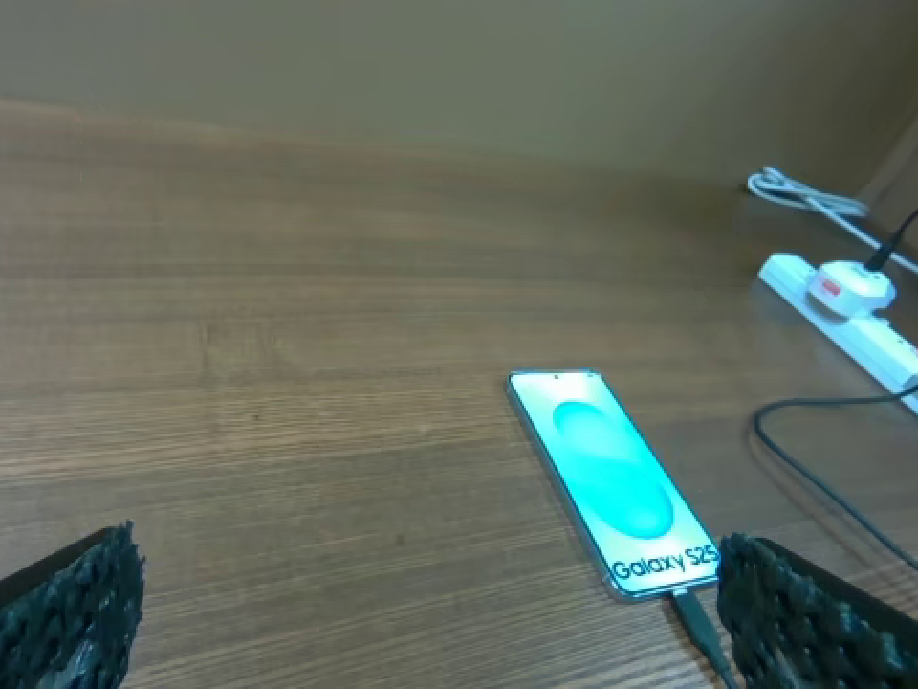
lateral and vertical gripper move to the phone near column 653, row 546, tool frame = Right: 10.4 cm / down: 15.0 cm.
